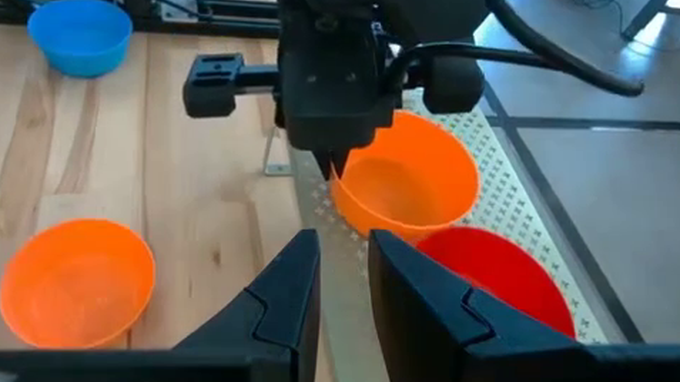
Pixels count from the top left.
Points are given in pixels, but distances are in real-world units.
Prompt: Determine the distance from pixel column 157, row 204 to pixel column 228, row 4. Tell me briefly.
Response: They're about 37.9cm apart.

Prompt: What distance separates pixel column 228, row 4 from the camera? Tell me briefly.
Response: Around 71.1cm.

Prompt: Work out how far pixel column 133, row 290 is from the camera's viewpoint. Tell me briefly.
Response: I'd say 42.2cm.

